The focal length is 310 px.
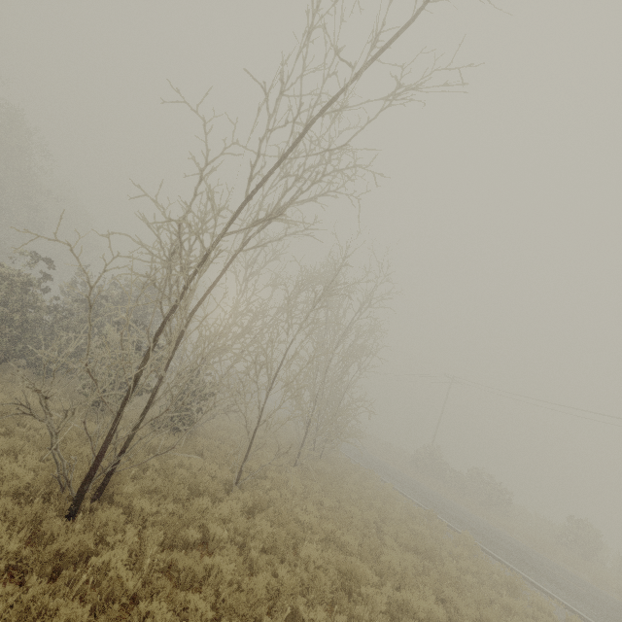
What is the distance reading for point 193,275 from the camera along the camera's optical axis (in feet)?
20.8

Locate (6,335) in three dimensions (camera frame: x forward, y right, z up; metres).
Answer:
(12.33, -12.08, -0.98)

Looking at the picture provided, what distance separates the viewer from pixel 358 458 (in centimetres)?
2758

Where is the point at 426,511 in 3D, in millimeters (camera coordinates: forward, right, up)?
(16938, 6272, -10930)

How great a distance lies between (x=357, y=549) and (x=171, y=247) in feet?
32.6

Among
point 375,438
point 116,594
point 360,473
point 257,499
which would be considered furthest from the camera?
point 375,438

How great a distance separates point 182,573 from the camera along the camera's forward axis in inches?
224

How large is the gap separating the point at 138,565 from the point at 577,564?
94.1 feet

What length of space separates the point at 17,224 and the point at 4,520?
107 feet

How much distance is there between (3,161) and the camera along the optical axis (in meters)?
26.5

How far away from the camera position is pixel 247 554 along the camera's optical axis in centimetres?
728

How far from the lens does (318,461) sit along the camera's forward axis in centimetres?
1867

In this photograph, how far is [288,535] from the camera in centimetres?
870

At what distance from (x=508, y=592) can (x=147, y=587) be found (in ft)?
41.7

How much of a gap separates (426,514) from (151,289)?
20711 millimetres

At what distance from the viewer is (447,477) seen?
3228 centimetres

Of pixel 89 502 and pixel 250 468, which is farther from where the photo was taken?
pixel 250 468

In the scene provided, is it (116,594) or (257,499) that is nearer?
(116,594)

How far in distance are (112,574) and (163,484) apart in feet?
11.7

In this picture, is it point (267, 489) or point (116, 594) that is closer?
point (116, 594)

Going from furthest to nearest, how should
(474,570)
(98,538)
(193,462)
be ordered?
1. (474,570)
2. (193,462)
3. (98,538)

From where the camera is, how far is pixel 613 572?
2195 cm
